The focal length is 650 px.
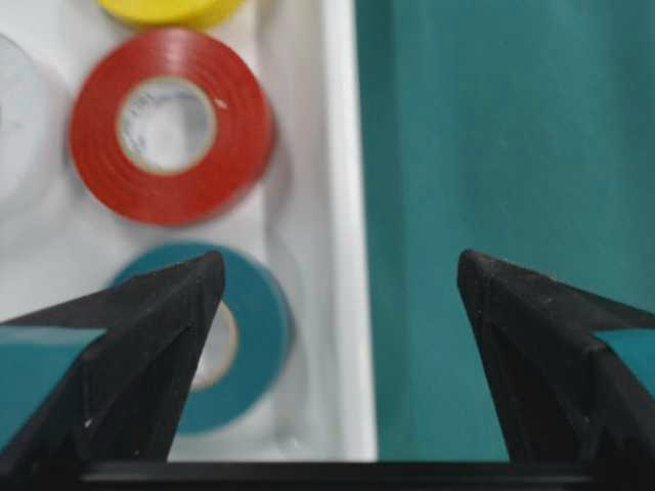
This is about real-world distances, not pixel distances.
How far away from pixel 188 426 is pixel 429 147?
13.5cm

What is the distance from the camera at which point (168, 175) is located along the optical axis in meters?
0.235

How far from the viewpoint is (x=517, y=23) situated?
24.5 cm

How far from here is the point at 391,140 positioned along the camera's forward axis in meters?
0.248

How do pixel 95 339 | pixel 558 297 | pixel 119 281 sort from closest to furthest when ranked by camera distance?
pixel 95 339
pixel 558 297
pixel 119 281

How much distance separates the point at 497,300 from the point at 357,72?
141 mm

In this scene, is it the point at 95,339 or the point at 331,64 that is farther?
the point at 331,64

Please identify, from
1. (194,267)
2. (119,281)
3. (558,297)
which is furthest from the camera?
(119,281)

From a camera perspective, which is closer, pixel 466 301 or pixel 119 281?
pixel 466 301

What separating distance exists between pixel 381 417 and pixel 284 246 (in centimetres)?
7.4

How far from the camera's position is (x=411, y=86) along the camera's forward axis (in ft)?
0.815

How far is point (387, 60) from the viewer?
0.250 metres

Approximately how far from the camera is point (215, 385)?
230mm

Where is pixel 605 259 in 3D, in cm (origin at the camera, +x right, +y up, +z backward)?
(10.5, -0.7, -23.6)

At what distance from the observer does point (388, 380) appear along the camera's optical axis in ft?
0.794

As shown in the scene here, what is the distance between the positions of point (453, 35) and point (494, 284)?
142 millimetres

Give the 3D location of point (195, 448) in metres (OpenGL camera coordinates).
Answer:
(-0.046, -0.079, -0.247)

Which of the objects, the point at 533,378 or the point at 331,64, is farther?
the point at 331,64

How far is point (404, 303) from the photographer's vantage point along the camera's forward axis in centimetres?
24.3

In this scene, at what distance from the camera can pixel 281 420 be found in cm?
24.5

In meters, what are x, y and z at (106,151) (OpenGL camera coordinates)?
(-0.077, 0.033, -0.238)

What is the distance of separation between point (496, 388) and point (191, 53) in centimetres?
16.3

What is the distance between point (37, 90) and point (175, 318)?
6.17 inches
